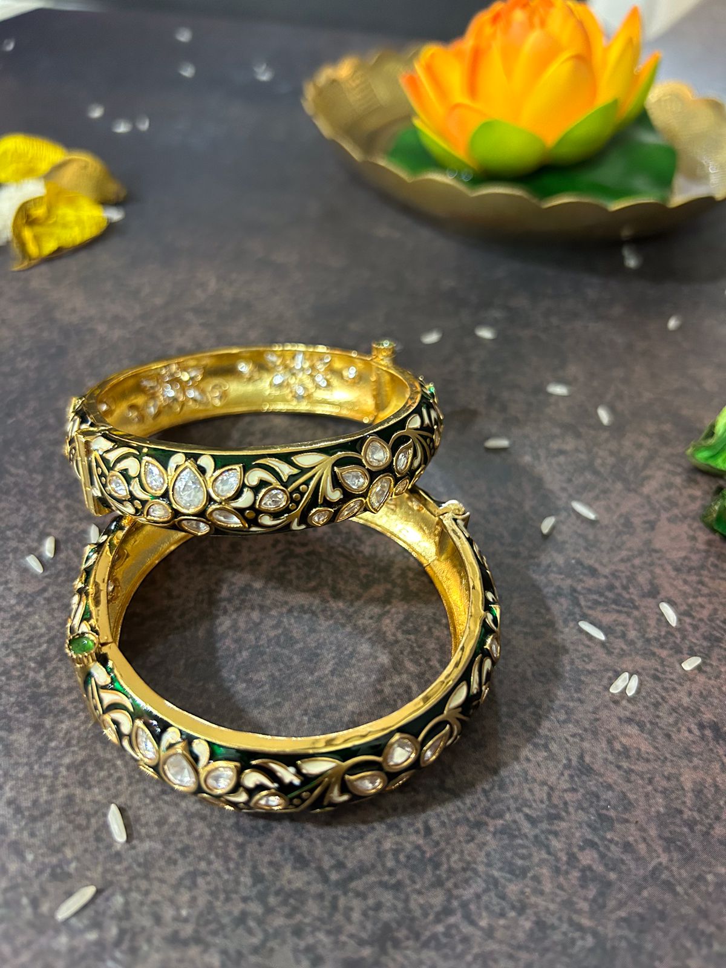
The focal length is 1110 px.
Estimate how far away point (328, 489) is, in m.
0.193
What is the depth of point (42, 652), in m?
0.205
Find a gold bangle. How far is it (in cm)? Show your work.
Position in the image: (276, 755)
Edge pixels: (87, 697), (497, 659)
Apparent size = sqrt((497 - 87)^2 + (697 - 659)^2) = 412 px
Physical size ≈ 6.8 cm
Distance = focal length * physical size / apparent size = 1110 * 6.8 / 412 = 18.3 cm
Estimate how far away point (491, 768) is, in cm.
19.1
